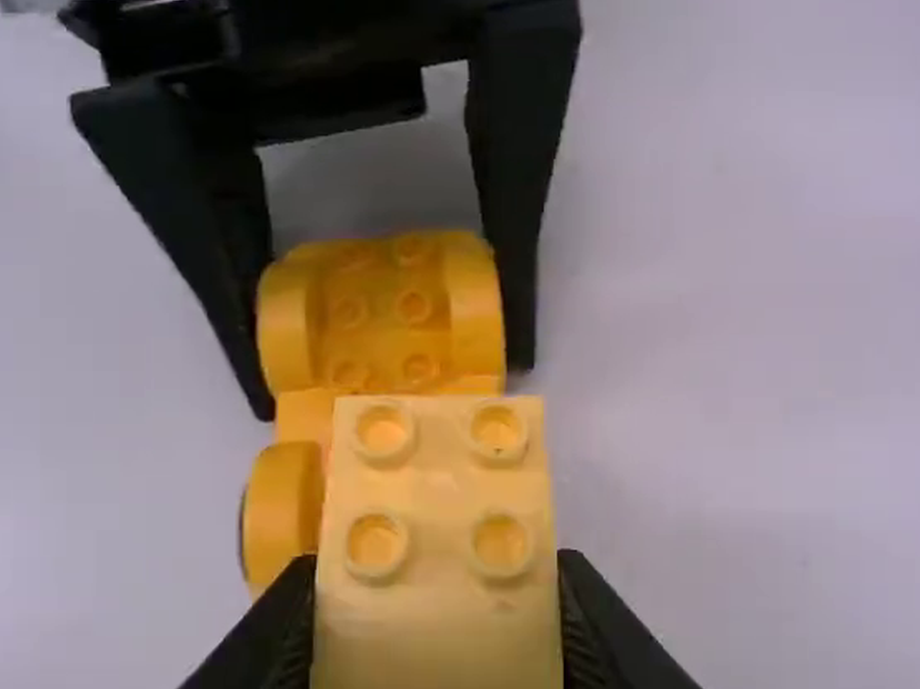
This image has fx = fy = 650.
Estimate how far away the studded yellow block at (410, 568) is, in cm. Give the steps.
Real size ≈ 3.1 cm
Endpoints: (319, 568), (556, 568)
Apparent size = 556 − 319 = 237 px
Depth = focal length × real size ÷ apparent size = 650 × 3.1 ÷ 237 = 8.5 cm
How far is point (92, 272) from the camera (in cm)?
19.4
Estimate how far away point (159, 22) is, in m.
0.13
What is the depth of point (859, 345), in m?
0.17
